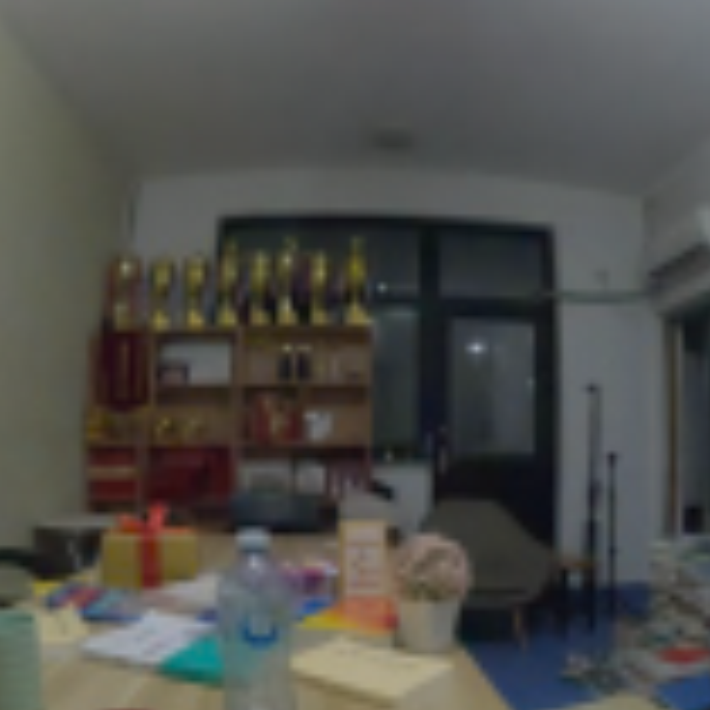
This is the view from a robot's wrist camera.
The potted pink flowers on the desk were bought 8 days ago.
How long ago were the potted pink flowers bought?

8 days ago

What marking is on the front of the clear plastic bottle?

a round blue mark

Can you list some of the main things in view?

bottle, flower pot, papers, gift box, trophies, shelf, chair, door

Find the distance between pixel (273, 233) and the camera. [feet] Answer in a sentence.

Along the camera's viewing axis, pixel (273, 233) is 13.3 ft out.

Depth reading at the point at (10, 659)? [feet] Answer in a sentence.

Measured from the camera, the point at (10, 659) is 1.5 ft away.

Tell me if pixel (307, 158) is beyond 8.5 ft from the camera. Reply YES or NO.

YES

Estimate how far the point at (10, 659) lies from pixel (699, 199) in the physical scene. [feet] Answer in a sentence.

Measured point to point, pixel (699, 199) and the point at (10, 659) are 13.4 ft apart.

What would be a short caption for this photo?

Cluttered office desk facing a trophy shelf

